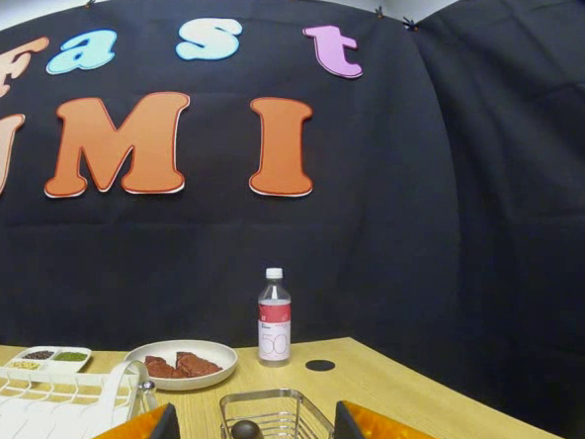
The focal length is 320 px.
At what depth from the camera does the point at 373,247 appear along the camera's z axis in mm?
789

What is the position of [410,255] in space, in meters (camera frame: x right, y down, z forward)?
(0.304, 0.095, 0.789)

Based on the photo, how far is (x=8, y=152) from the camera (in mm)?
586

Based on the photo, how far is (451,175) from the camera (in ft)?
2.762

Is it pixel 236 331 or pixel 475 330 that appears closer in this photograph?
pixel 236 331

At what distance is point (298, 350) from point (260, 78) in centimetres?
76.7

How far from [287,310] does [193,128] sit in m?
0.523

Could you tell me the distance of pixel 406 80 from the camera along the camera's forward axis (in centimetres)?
88.0

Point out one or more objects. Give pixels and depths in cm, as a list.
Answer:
- red label (274, 318): 51.0 cm
- small divided dish (53, 358): 41.2 cm
- wooden table (402, 402): 33.4 cm

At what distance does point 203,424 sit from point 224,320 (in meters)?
0.393

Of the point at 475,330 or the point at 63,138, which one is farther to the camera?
the point at 475,330

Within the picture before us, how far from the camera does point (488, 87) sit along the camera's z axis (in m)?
0.734

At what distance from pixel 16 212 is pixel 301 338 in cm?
79.1

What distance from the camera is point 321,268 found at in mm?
751

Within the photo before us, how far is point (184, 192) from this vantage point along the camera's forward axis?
2.271 ft

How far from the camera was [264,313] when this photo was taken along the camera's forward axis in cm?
51.7

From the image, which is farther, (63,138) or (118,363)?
(63,138)

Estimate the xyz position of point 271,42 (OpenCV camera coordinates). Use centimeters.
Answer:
(-4.1, -61.4, 82.8)
